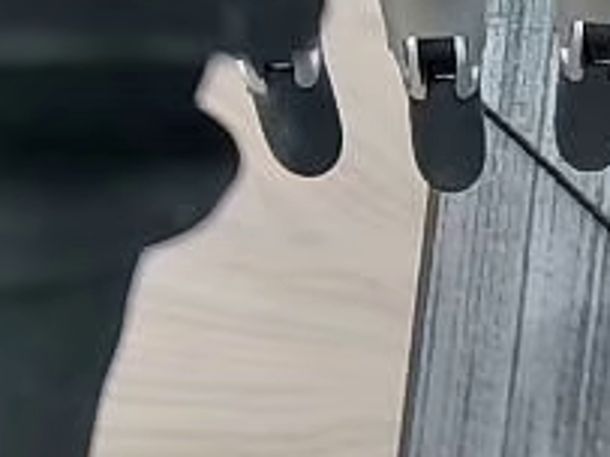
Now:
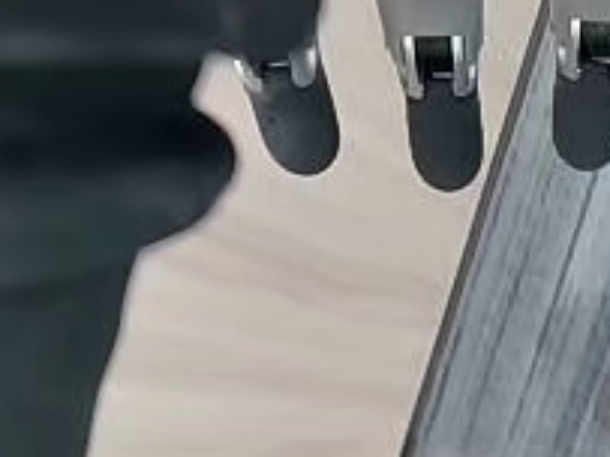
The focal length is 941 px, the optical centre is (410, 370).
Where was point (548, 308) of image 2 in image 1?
[504, 418]
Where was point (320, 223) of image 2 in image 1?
[249, 404]
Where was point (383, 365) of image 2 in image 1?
out of view
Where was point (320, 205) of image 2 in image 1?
[245, 387]
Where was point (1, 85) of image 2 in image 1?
on the gripper
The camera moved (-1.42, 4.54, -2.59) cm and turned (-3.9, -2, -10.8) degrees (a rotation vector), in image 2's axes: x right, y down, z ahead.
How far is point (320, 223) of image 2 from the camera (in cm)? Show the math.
Same point in image 1: (249, 404)
Lens distortion: small
With the camera's turn undone = (249, 404) rotated by (3.9, 2, 10.8) degrees = (285, 313)
Disparity in y = 313 - 223 = 90 px
Pixels from centre = 313 - 370 = -57 px
Depth = (focal length * move down - pixels from centre * move ahead) / disparity = (941 * 4.54 - (-57) * (-2.59)) / 90 = (4272.14 - 147.63) / 90 = 4124.51 / 90 = 45.8 cm
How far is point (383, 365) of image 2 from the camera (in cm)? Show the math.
Same point in image 1: out of view, so can't triangulate
Depth ≈ 59.8 cm
